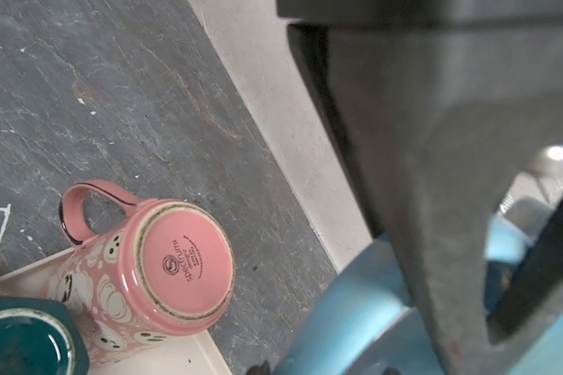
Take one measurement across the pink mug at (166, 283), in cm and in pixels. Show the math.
Actual size ~ 11.9 cm
Opposite edges: (61, 265), (231, 295)
Apparent size = sqrt((231 - 61)**2 + (295 - 265)**2) = 173 px
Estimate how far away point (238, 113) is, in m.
0.556
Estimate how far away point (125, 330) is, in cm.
20.3
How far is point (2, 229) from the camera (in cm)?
25.1
